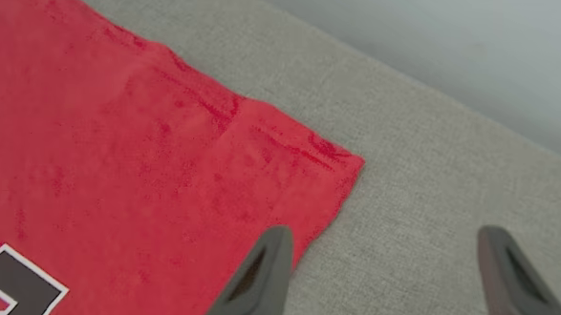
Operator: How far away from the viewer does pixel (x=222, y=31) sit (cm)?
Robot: 35.8
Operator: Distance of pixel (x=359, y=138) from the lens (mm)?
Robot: 314
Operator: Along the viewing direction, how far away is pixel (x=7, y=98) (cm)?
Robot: 32.1
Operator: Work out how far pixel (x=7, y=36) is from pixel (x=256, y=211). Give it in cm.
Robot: 20.0
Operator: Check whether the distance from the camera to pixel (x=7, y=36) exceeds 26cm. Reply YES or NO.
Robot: YES
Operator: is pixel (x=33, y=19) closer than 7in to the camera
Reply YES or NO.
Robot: NO
